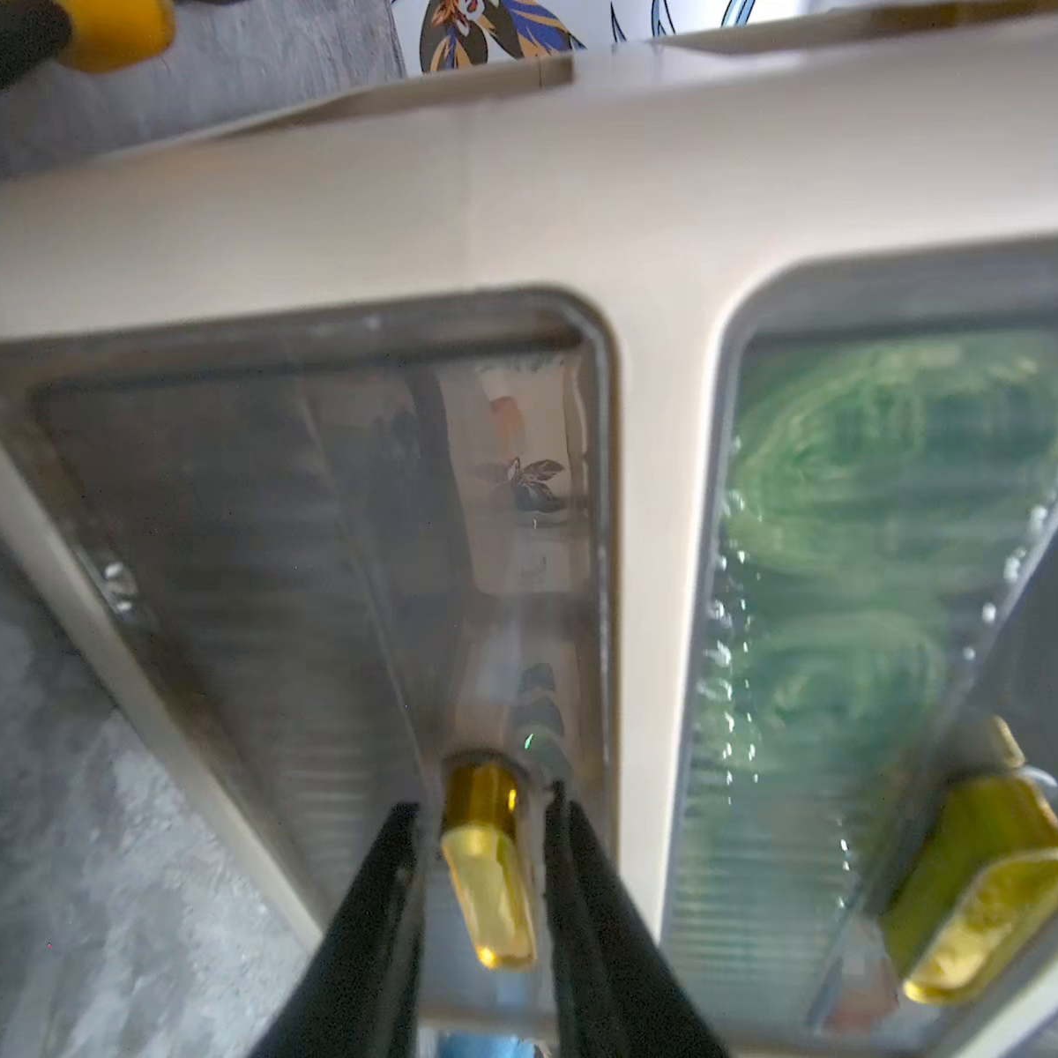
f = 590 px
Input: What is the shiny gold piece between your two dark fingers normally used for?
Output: Pulling something open
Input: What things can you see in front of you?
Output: A pale-framed unit with clear panels and shiny gold handles, green material behind one panel, a grey mottled surface, and a bit of patterned white material.
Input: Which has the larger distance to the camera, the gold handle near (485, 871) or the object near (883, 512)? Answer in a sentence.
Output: Between the gold handle near (485, 871) and the object near (883, 512), the object deeper in the scene is the gold handle.
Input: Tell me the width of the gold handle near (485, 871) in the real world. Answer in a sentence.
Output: The gold handle near (485, 871) is roughly 1.1 centimeters across.
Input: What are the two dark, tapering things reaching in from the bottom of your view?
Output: Your gripper's fingers
